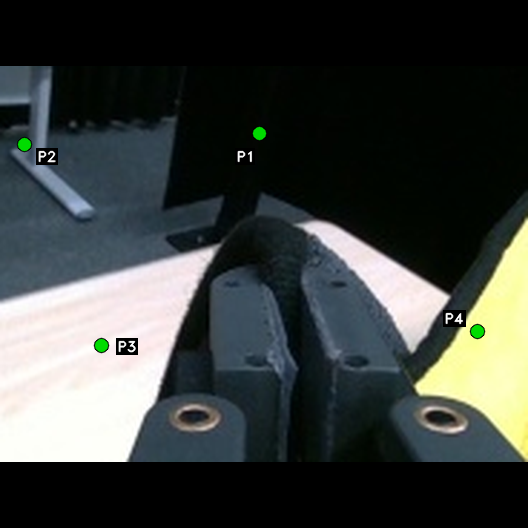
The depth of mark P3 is 48 cm.
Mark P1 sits 169 cm from the camera.
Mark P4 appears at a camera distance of 22 cm.
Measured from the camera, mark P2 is 247 cm away.
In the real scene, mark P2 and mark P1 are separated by 125 cm, point to point.
